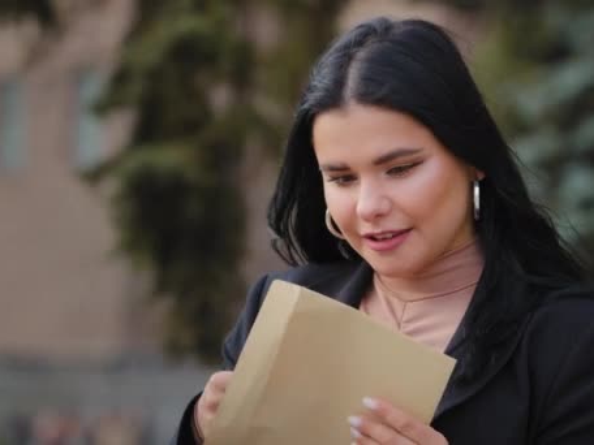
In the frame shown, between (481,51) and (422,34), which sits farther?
(481,51)

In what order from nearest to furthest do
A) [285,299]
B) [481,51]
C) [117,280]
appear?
[285,299]
[481,51]
[117,280]

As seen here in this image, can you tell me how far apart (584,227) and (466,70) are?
61.5 ft

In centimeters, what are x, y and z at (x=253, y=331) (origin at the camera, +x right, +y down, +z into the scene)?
(-7, 17, 500)

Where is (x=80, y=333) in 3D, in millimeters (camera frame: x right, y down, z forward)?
(-3931, 2019, 58046)

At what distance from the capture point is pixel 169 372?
47289 millimetres

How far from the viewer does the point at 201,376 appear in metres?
43.2

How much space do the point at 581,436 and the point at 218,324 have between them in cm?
1441

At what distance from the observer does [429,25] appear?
5.31 metres

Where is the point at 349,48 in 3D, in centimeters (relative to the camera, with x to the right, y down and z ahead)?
(9, -29, 526)

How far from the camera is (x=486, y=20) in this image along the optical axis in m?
25.9

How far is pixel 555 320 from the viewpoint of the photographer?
5.09 meters

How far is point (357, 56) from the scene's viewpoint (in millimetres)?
5202

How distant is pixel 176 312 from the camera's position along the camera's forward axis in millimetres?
19246

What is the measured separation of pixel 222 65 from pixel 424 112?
13.6m

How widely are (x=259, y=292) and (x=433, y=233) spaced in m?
0.67

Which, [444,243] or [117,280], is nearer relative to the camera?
[444,243]

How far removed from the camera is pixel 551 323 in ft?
16.7

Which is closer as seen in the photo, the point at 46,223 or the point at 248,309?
the point at 248,309

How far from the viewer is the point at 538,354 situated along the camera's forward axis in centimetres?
505

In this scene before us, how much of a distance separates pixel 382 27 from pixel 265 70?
48.9 ft

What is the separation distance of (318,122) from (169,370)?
42188 mm

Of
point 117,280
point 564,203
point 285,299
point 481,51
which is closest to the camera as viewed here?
point 285,299
